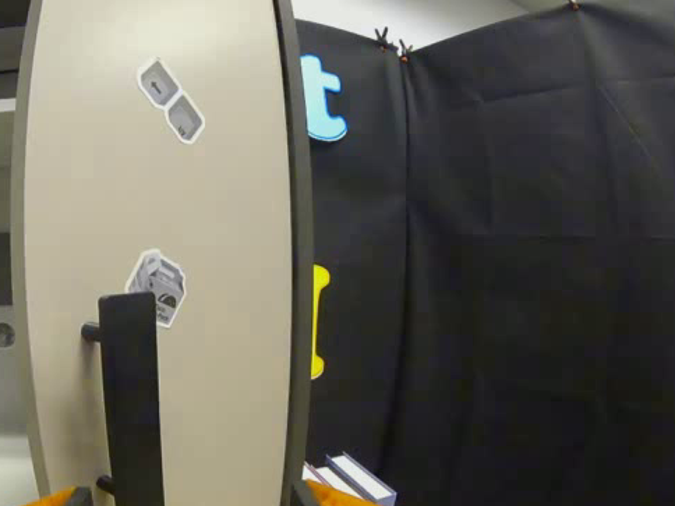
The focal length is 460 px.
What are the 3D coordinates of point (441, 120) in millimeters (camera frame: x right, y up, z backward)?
(333, 439, -1267)

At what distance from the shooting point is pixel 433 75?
4.211 ft

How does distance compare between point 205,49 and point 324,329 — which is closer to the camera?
point 205,49

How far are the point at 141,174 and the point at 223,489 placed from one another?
28.5cm

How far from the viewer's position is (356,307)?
124.3 cm

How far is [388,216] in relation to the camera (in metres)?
1.301

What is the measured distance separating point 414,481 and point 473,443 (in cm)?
27.9

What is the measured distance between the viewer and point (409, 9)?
1.466 m

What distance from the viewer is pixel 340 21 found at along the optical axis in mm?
1270

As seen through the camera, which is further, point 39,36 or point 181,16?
point 181,16

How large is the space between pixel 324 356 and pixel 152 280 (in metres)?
0.988

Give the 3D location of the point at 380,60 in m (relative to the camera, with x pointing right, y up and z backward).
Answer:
(0.183, 0.692, -1.327)

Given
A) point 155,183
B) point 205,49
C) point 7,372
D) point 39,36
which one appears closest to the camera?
point 39,36

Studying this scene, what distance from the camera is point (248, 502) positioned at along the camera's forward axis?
0.345 meters

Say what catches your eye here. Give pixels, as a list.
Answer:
- cabinet doors (155, 335)

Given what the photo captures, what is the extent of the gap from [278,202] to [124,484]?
0.275m

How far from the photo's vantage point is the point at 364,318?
1261 mm

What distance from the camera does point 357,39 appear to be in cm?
128.3
